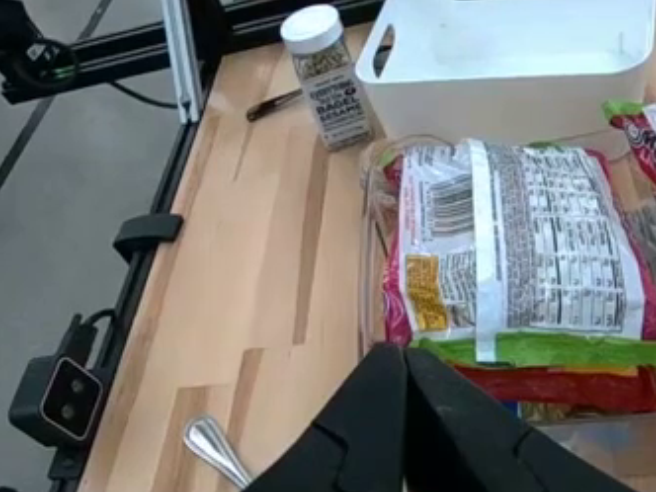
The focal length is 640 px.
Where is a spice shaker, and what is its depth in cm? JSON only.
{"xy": [311, 30], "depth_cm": 45.9}
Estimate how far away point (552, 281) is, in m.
0.248
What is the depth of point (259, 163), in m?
0.560
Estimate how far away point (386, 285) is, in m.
0.274
